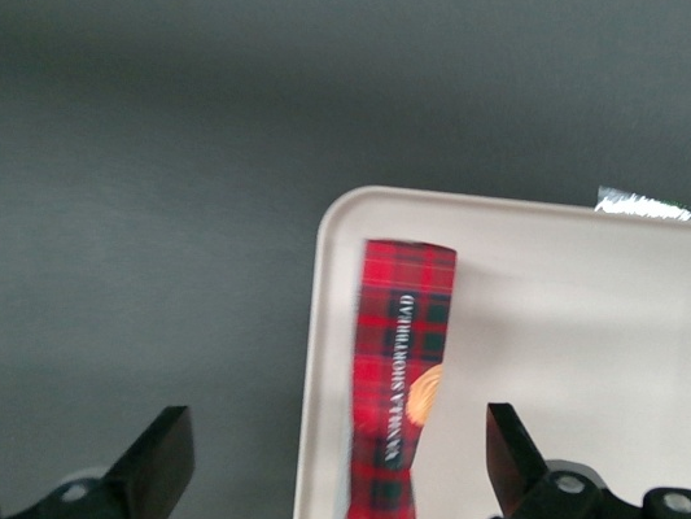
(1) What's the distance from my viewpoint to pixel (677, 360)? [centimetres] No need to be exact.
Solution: 32
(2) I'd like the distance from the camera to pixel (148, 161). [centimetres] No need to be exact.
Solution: 31
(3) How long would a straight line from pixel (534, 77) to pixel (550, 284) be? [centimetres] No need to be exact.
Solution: 14
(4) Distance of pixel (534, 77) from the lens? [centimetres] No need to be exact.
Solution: 32
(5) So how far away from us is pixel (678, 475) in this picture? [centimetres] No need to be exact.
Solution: 32
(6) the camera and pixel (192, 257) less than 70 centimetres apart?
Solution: yes
